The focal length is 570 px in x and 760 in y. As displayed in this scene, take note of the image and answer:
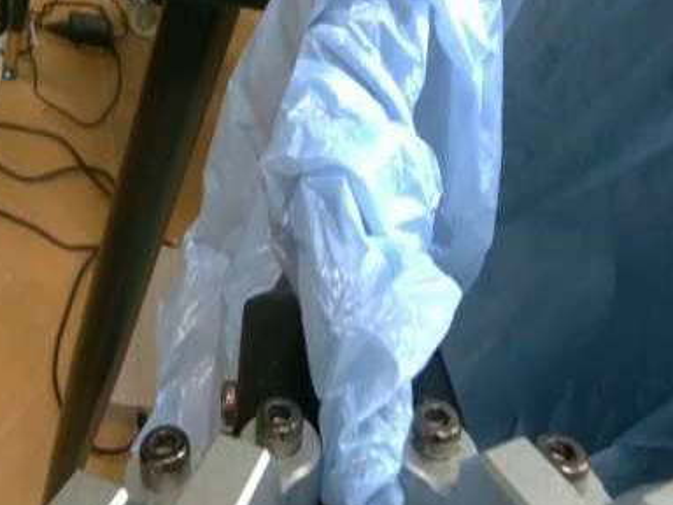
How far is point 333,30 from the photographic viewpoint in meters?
0.114

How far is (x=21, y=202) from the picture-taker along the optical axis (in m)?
0.978

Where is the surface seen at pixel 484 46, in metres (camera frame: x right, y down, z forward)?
(0.031, -0.032, 0.124)

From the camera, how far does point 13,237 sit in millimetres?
939

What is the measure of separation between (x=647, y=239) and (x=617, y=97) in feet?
0.116

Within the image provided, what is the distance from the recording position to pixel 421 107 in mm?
122

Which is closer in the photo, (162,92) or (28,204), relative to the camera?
(162,92)

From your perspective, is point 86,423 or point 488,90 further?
point 86,423

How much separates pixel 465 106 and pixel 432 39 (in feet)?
0.041

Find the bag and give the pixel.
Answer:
[379,260]

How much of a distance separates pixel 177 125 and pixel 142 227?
2.99 inches

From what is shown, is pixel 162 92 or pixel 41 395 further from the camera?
pixel 41 395

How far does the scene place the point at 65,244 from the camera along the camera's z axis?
38.59 inches

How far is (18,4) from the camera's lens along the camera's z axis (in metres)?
1.001

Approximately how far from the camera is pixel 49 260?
950 mm

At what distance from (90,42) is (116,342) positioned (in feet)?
3.081

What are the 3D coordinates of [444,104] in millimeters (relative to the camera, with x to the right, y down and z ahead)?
(22, -23, 122)

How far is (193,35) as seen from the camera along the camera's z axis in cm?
35.1
